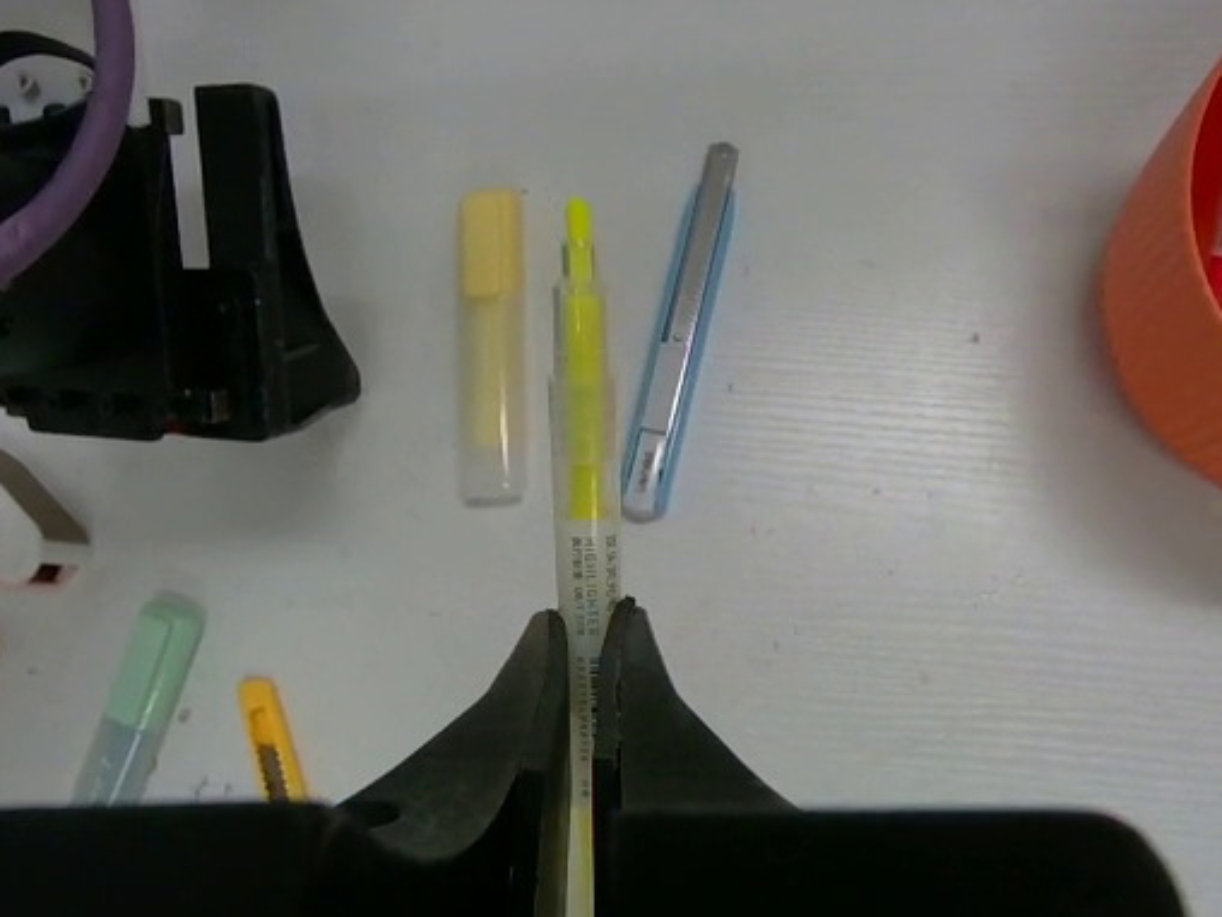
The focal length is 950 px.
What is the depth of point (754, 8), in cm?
36.3
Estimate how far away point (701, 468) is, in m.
0.341
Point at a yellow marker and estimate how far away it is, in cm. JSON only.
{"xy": [280, 771], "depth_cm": 34.6}
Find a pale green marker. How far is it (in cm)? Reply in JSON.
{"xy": [169, 631], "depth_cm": 35.0}
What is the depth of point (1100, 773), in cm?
30.6
